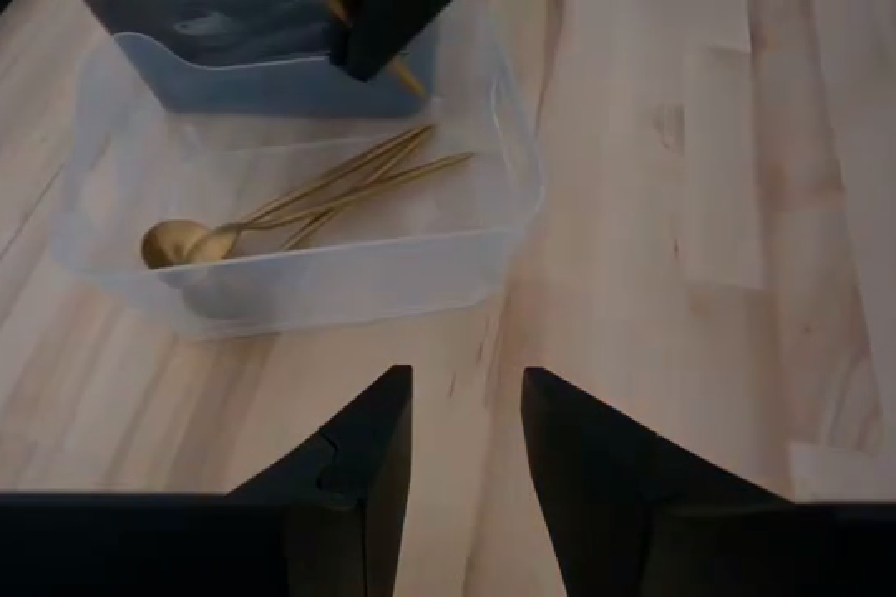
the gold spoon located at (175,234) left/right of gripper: left
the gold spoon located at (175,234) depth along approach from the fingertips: 0.172 meters
